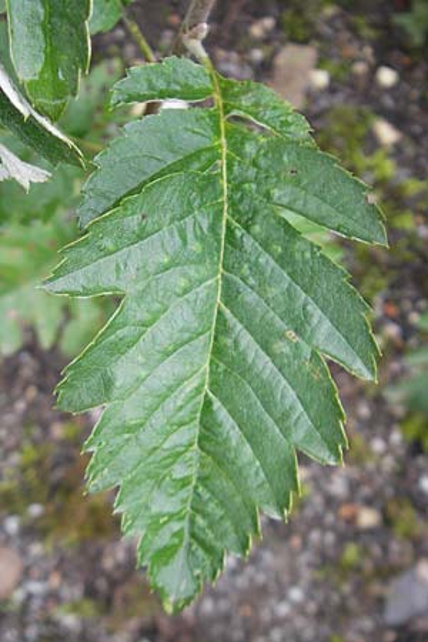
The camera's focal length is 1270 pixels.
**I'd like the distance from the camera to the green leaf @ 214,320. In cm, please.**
~21.9 centimeters

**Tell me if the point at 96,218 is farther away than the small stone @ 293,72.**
no

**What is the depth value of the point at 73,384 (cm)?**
~21.6 centimeters

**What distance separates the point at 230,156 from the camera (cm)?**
~22.3 centimeters

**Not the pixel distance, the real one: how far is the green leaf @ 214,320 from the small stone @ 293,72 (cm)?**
~18.8 centimeters

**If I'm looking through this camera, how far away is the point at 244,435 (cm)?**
~21.8 centimeters

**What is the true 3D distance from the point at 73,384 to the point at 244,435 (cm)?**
~3.1 centimeters

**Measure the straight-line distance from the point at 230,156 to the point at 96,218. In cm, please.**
~2.7 centimeters

